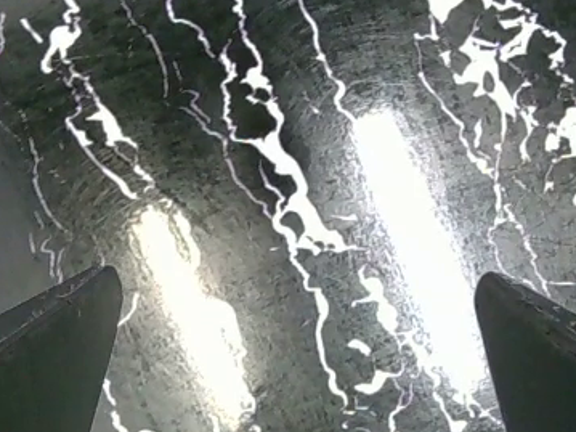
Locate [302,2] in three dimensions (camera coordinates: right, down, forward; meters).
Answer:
(0.006, -0.090, 0.260)

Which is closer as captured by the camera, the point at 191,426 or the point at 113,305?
the point at 113,305

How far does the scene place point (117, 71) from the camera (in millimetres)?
262

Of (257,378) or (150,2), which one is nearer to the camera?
(150,2)

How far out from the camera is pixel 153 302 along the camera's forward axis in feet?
0.934

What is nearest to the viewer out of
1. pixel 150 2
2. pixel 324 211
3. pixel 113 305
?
pixel 113 305

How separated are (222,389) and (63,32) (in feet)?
0.567

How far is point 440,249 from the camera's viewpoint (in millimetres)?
289

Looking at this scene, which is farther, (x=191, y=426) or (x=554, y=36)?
(x=191, y=426)

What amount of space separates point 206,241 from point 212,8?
0.100 m

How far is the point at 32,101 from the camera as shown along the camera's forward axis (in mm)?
262

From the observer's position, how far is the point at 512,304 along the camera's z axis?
0.126m

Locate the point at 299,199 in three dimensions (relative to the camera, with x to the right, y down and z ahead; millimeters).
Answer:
(5, -7, 279)

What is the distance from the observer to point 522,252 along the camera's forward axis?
29.2 cm

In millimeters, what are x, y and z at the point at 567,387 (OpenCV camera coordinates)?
(45, 28, 100)

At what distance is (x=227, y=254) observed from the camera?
0.282m

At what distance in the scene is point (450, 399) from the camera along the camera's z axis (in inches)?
12.06

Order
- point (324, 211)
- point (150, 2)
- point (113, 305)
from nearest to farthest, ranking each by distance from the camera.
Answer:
point (113, 305) → point (150, 2) → point (324, 211)

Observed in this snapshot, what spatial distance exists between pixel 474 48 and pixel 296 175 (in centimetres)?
9.6

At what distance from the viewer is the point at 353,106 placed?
0.890 ft

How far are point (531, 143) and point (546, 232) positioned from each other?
4.3 cm

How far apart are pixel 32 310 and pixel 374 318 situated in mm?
204

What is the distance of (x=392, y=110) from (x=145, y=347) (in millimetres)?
155
